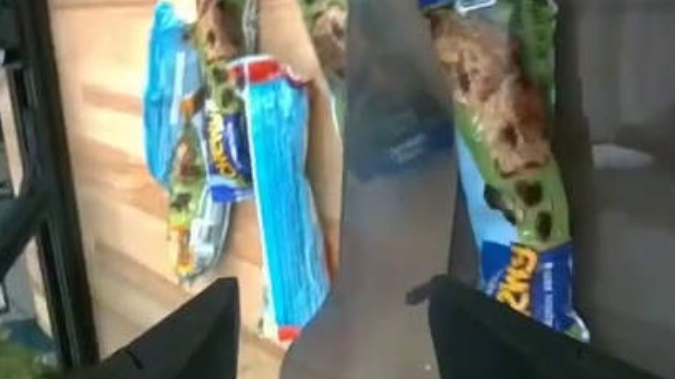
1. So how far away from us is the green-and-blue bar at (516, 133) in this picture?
About 6 inches from the camera.
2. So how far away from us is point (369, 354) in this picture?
About 8 inches from the camera.
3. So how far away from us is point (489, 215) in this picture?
About 6 inches from the camera.
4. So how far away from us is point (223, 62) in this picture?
About 10 inches from the camera.
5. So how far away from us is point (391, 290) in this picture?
About 8 inches from the camera.
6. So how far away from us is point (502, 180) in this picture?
About 6 inches from the camera.
